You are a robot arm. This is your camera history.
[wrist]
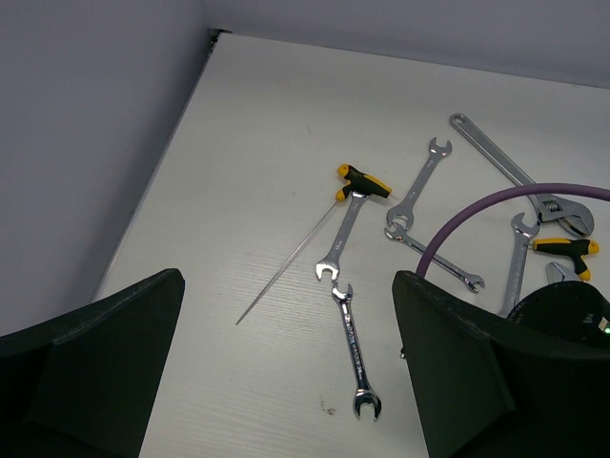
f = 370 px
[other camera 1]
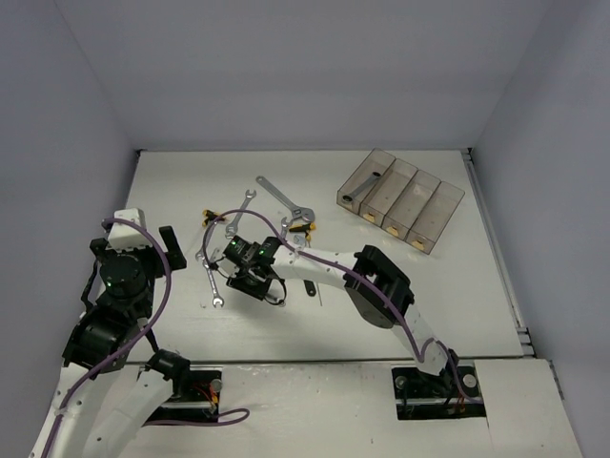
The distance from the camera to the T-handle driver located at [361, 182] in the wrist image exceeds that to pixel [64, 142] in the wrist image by 10.5 centimetres.
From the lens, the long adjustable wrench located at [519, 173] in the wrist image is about 51.3 centimetres away.
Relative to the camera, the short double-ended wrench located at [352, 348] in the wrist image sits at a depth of 40.6 centimetres.
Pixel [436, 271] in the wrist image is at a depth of 44.8 centimetres.
